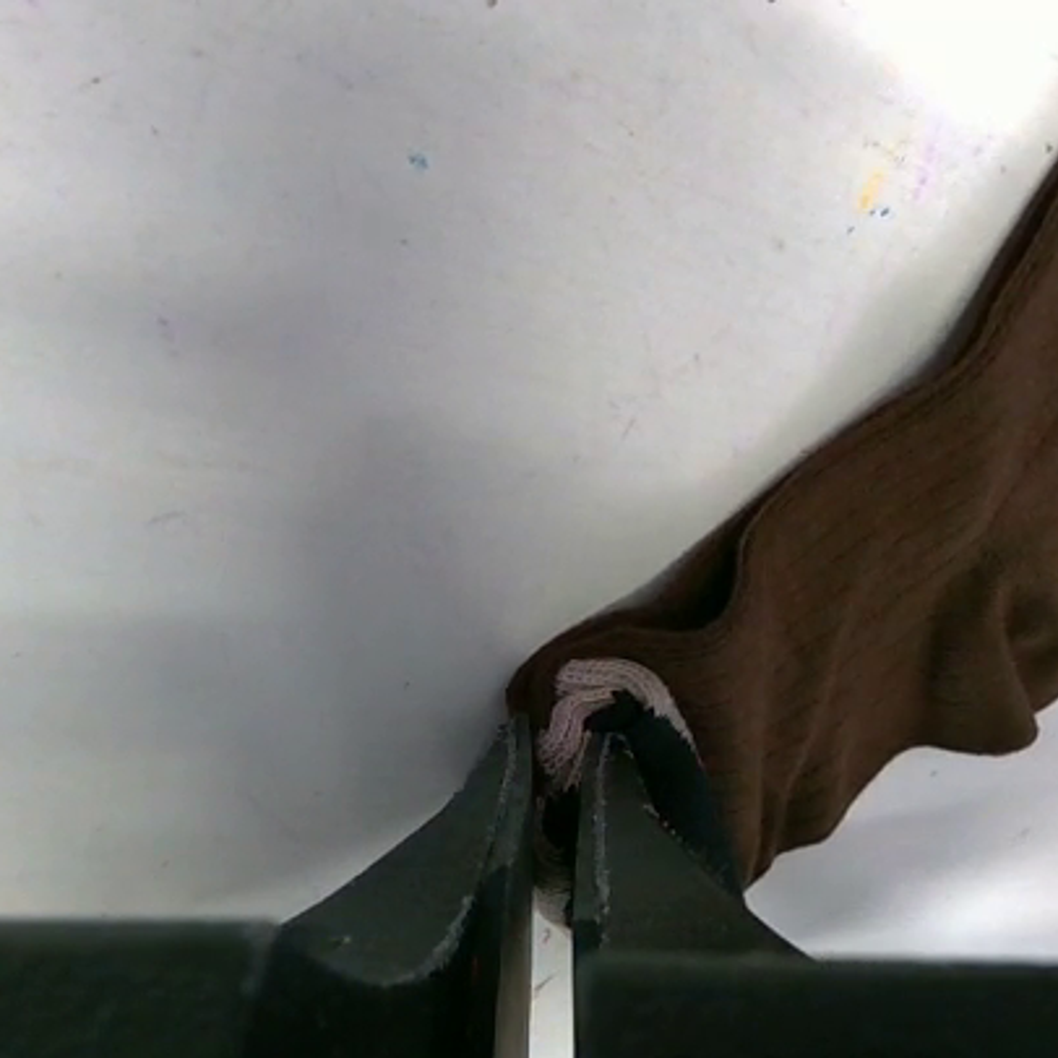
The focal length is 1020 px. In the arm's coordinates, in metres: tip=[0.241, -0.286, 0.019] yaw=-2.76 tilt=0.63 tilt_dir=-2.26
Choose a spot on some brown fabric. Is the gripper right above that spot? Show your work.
Brown fabric: pixel (915, 587)
Spot straight below the gripper: (532, 713)
Error right in the image ≈ 0.069 m
Error up in the image ≈ 0.007 m
Image right, in the arm's axes = (cos(yaw), sin(yaw)) = (cos(-2.76), sin(-2.76)) = (-0.928, -0.372)
Image up, in the arm's axes = (-sin(yaw), cos(yaw)) = (0.372, -0.928)
Move = error right × image right + error up × image up = 0.069 × (-0.928, -0.372) + 0.007 × (0.372, -0.928) = (-0.061, -0.032) m
New position = tip + move = (0.241, -0.286) + (-0.061, -0.032) = (0.180, -0.318) m
Length of the move = √((-0.061)² + (-0.032)²) = 0.069 m
Lined up (within 0.02 m)? 0.069 ≥ 0.02, so no
